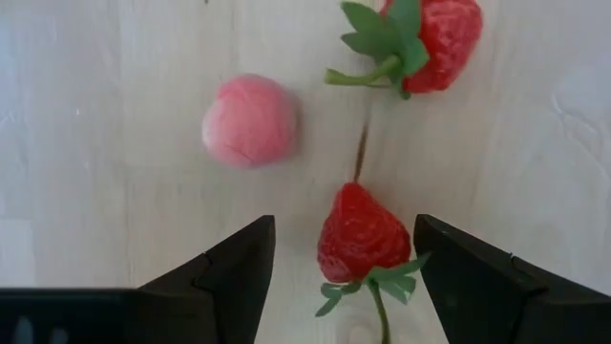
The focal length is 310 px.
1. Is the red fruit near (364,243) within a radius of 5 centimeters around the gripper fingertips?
yep
